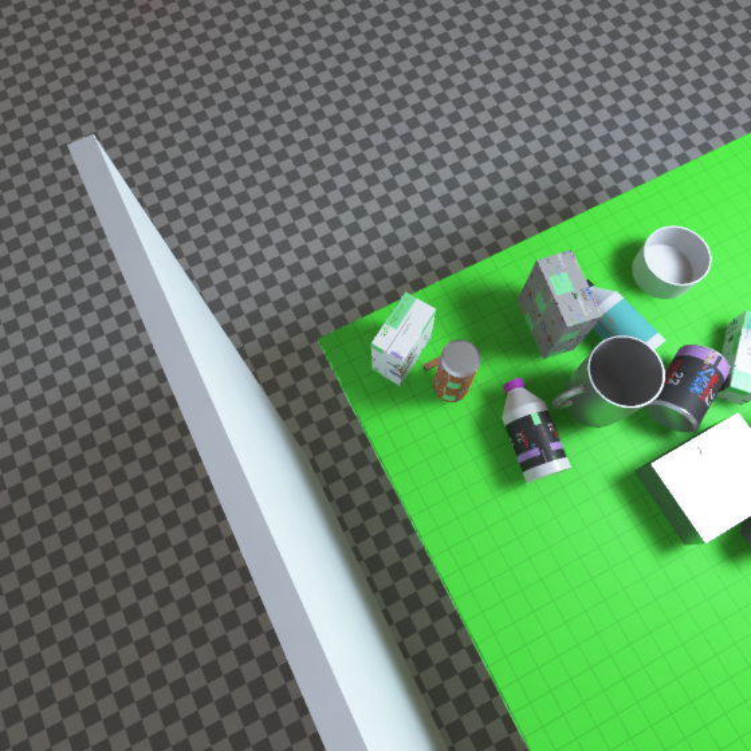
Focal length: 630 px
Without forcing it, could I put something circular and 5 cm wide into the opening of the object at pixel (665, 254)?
yes

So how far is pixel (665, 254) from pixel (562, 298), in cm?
28

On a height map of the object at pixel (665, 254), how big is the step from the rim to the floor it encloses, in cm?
5

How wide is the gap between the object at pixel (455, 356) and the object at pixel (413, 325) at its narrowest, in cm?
4

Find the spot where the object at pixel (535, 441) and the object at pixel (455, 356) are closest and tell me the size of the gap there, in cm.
5

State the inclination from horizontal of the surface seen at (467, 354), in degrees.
1

